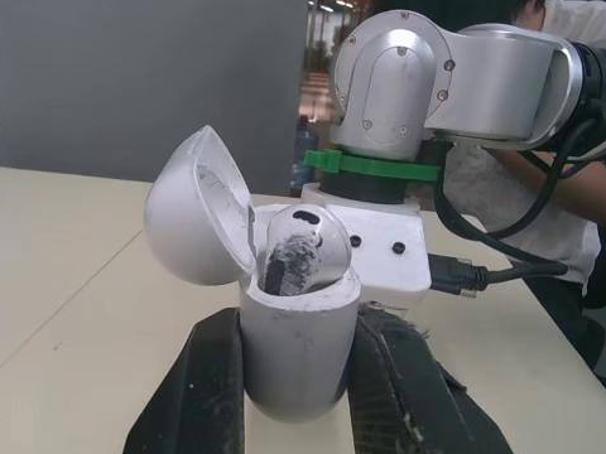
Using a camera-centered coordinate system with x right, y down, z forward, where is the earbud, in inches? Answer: (0.3, -0.2, 3.1)
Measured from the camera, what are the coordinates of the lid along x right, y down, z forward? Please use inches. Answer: (-0.3, -0.4, 2.8)
